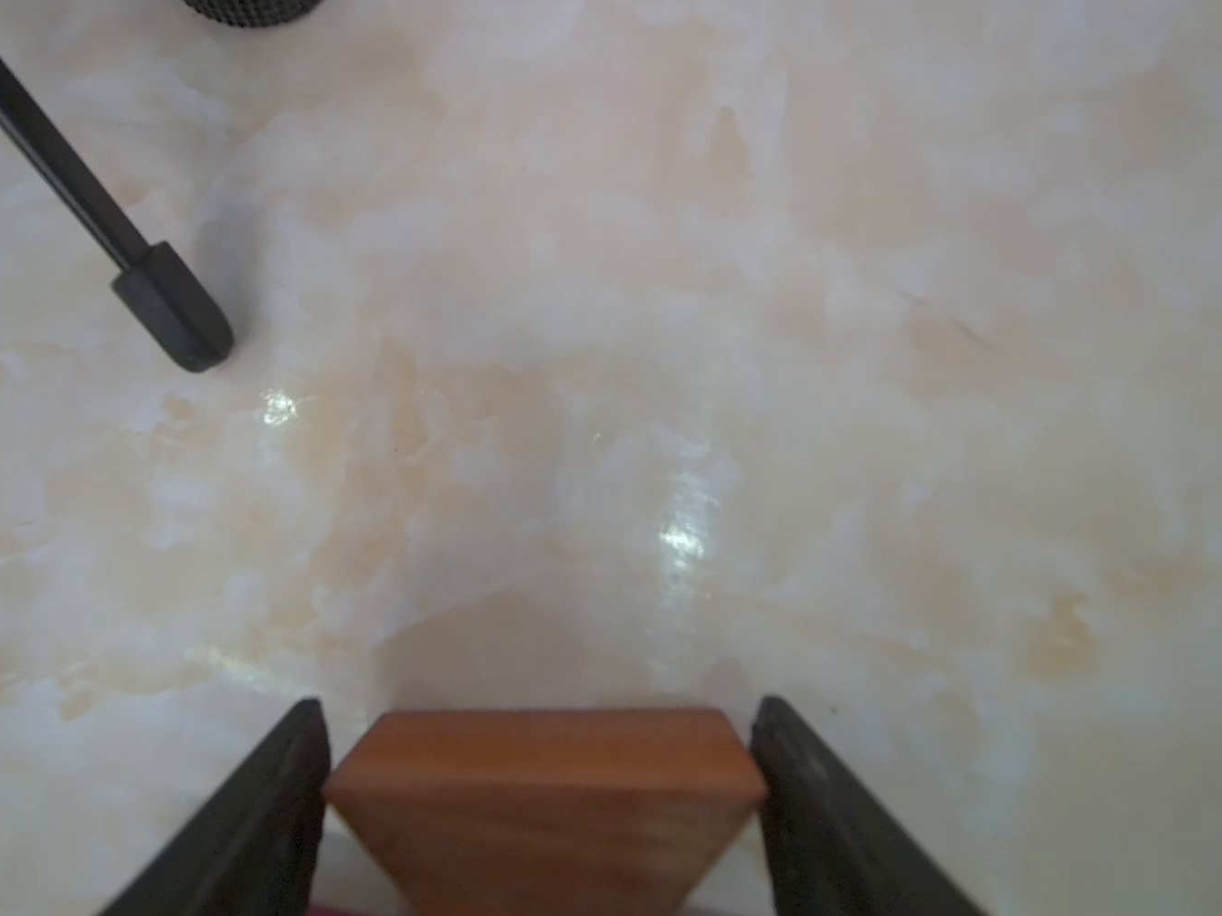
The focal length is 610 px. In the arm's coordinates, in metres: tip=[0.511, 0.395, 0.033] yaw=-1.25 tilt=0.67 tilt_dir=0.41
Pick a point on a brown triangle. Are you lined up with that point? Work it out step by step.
Brown triangle: pixel (547, 805)
Going straight down, the gripper lands at: (542, 743)
Gap right in the picture ~ 0.002 m
Gap up in the picture ~ -0.003 m
Picture right, in the arm's axes = (cos(yaw), sin(yaw)) = (cos(-1.25), sin(-1.25)) = (0.315, -0.949)
Picture up, in the arm's axes = (-sin(yaw), cos(yaw)) = (0.949, 0.315)
Move = gap right * picture right + gap up * picture up = 0.002 * (0.315, -0.949) + (-0.003) * (0.949, 0.315) = (-0.002, -0.003) m
New position = tip + move = (0.511, 0.395) + (-0.002, -0.003) = (0.509, 0.392) m
Distance to move = sqrt((-0.002)**2 + (-0.003)**2) = 0.004 m
Lined up (within 0.02 m)? 0.004 < 0.02, so yes
